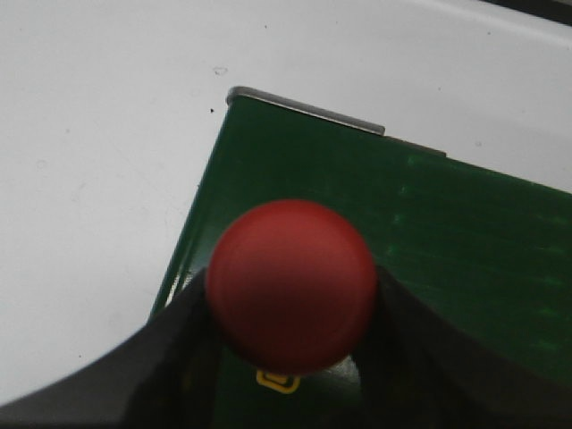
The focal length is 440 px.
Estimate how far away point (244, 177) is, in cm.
20.9
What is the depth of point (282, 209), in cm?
11.2
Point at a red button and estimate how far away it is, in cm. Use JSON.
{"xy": [290, 274], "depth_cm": 10.2}
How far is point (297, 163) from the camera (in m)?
0.21
